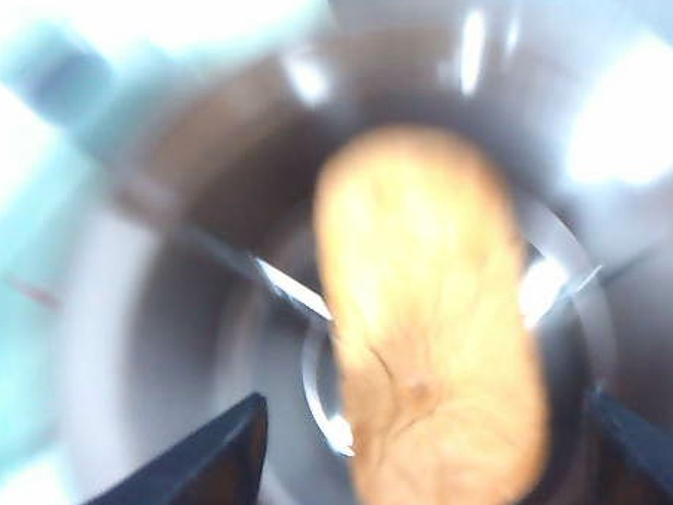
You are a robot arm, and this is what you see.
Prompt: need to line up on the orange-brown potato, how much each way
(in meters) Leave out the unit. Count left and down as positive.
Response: -0.001, -0.007

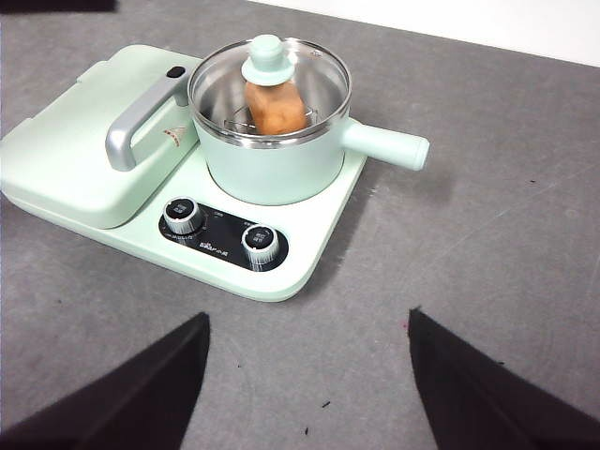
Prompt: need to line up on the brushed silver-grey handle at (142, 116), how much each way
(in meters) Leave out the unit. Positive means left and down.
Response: 0.159, -0.021

